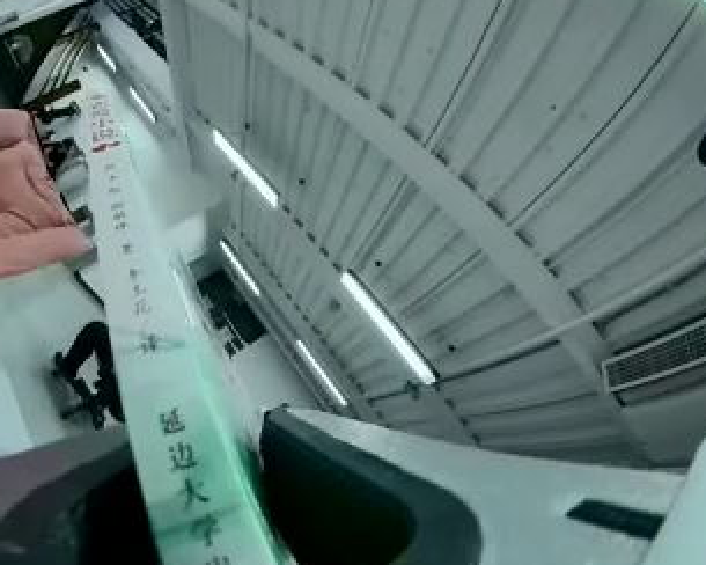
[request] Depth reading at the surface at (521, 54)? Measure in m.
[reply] about 1.50 metres
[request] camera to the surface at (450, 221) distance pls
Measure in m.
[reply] about 2.46 metres
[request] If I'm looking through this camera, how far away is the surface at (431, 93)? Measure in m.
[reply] about 1.97 metres
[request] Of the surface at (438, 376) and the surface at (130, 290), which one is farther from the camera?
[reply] the surface at (438, 376)
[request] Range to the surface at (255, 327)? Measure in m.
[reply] about 5.15 metres
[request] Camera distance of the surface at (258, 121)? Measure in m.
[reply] about 3.44 metres
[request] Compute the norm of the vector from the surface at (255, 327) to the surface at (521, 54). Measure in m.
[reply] about 4.64 metres
